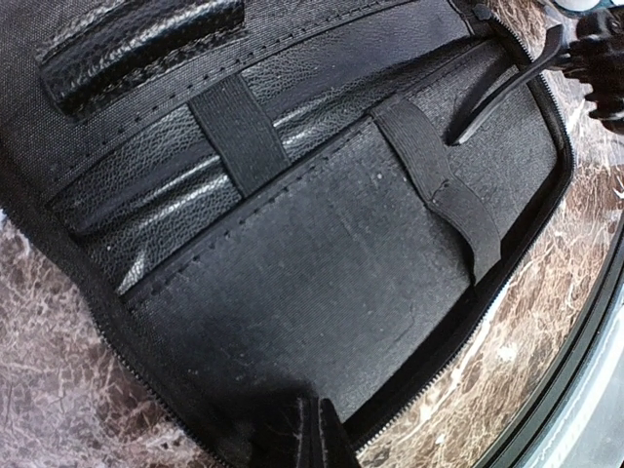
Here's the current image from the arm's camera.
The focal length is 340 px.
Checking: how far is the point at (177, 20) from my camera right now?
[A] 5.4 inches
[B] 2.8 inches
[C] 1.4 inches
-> B
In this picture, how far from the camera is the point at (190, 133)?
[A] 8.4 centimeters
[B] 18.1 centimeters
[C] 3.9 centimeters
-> A
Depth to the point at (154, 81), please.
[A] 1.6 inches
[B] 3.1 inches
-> B
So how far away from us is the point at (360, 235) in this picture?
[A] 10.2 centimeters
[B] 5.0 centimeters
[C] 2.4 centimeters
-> A
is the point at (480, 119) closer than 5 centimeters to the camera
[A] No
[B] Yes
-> A
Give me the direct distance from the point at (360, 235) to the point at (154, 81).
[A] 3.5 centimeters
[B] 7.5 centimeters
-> B
